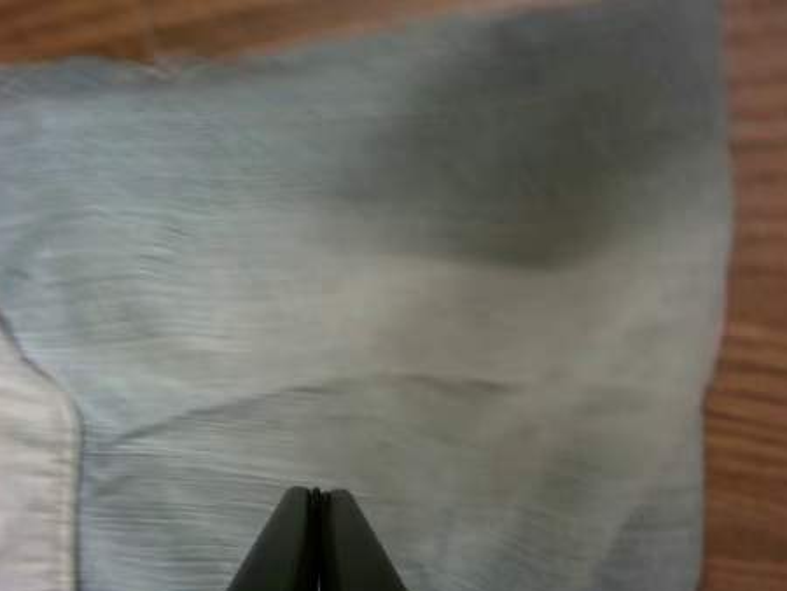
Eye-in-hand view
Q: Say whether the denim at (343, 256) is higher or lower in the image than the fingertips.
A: Higher
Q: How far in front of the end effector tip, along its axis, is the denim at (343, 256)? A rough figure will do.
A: 0.12 metres
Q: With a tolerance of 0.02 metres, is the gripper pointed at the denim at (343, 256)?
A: Yes
